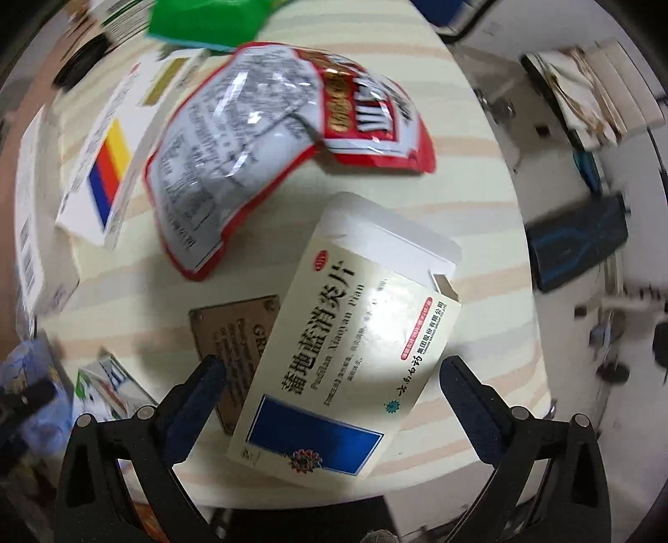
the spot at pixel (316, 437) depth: 102 millimeters
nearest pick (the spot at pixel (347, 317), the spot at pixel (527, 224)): The spot at pixel (347, 317)
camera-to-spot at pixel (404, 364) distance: 101 millimeters
